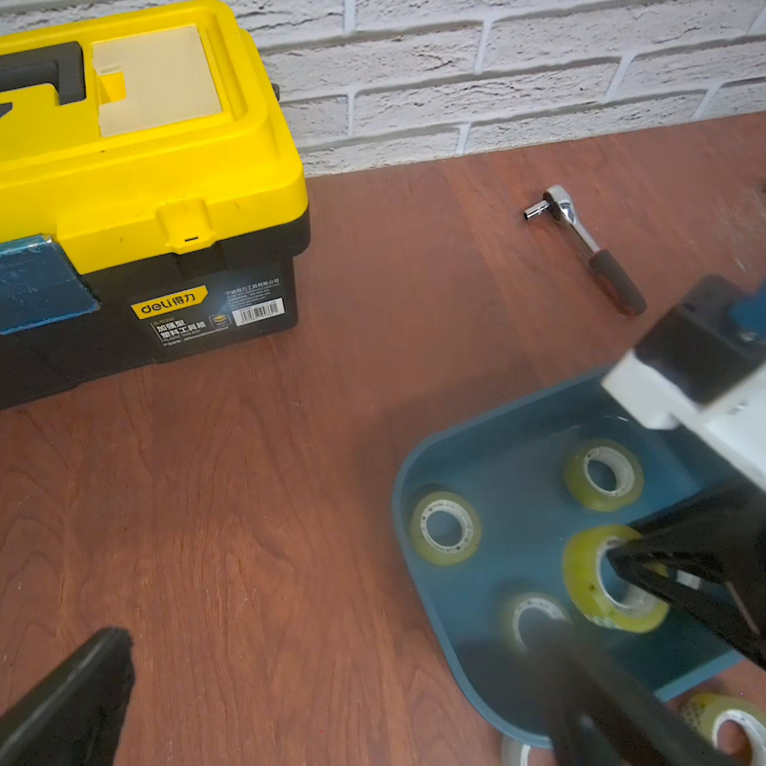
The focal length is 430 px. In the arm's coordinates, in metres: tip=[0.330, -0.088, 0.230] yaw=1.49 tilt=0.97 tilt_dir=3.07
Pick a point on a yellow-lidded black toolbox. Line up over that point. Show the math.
Yellow-lidded black toolbox: pixel (20, 214)
Going straight down, the gripper lands at: (343, 640)
Gap right in the image ≈ -0.171 m
Gap up in the image ≈ 0.190 m
Image right, in the arm's axes = (cos(yaw), sin(yaw)) = (cos(1.49), sin(1.49)) = (0.081, 0.997)
Image up, in the arm's axes = (-sin(yaw), cos(yaw)) = (-0.997, 0.081)
Move = gap right · image right + gap up · image up = -0.171 · (0.081, 0.997) + 0.190 · (-0.997, 0.081) = (-0.203, -0.155) m
Goal = tip + move = (0.330, -0.088) + (-0.203, -0.155) = (0.127, -0.243) m
Length of the move = √((-0.203)² + (-0.155)²) = 0.255 m
Lined up before moving (within 0.02 m)? 0.255 ≥ 0.02, so no
